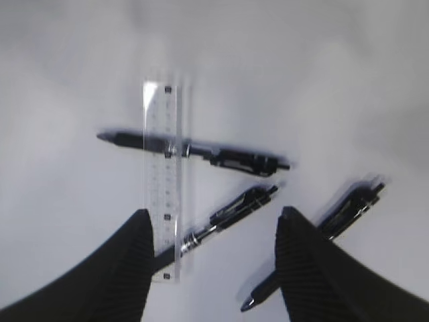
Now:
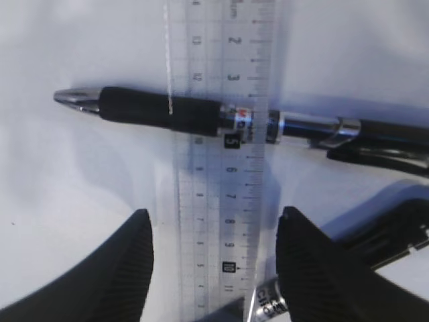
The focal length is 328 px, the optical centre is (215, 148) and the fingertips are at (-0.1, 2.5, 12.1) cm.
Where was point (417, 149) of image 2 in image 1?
[246, 161]
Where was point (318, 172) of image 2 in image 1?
[209, 171]
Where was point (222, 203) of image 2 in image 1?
[164, 183]
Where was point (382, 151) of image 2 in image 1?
[232, 162]
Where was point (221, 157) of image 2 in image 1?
[163, 162]
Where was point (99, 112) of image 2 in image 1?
[114, 142]
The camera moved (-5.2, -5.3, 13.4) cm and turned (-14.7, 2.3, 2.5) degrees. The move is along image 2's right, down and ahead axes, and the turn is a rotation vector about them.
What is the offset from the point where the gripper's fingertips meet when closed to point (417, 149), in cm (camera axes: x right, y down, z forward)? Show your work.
Same point in image 1: (246, 161)
Lens distortion: small
Corrected for the turn = (246, 161) rotated by (14.7, -2.3, -2.5) degrees = (232, 75)
Disparity in x = 232 - 417 = -185 px
Pixels from centre = 232 - 215 = 17 px
Depth = (focal length * move right - pixels from centre * move ahead) / disparity = (328 * (-5.2) - 17 * 13.4) / (-185) = (-1705.6 - 227.8) / (-185) = -1933.4 / (-185) = 10.5 cm
Right of the camera = (x - centre x) * depth / focal length = (417 - 215) * 10.5 / 328 = 6.5 cm
Down from the camera = (y - centre y) * depth / focal length = (149 - 148) * 10.5 / 328 = 0.0 cm
From the fingertips = (right, down, depth) - fingertips = (6.5, 0.0, 10.5) - (-0.1, 2.5, 12.1) = (6.6, -2.5, -1.6) cm
Between the fingers? no
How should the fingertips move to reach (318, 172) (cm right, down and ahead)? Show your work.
Same point in image 1: (209, 171)
Lens distortion: small
Corrected for the turn = (209, 171) rotated by (14.7, -2.3, -2.5) degrees = (195, 87)
Disparity in x = 195 - 318 = -123 px
Pixels from centre = 195 - 215 = -20 px
Depth = (focal length * move right - pixels from centre * move ahead) / disparity = (328 * (-5.2) - (-20) * 13.4) / (-123) = (-1705.6 - (-268)) / (-123) = -1437.6 / (-123) = 11.7 cm
Right of the camera = (x - centre x) * depth / focal length = (318 - 215) * 11.7 / 328 = 3.7 cm
Down from the camera = (y - centre y) * depth / focal length = (172 - 148) * 11.7 / 328 = 0.9 cm
From the fingertips = (right, down, depth) - fingertips = (3.7, 0.9, 11.7) - (-0.1, 2.5, 12.1) = (3.8, -1.6, -0.4) cm
Between the fingers? maybe
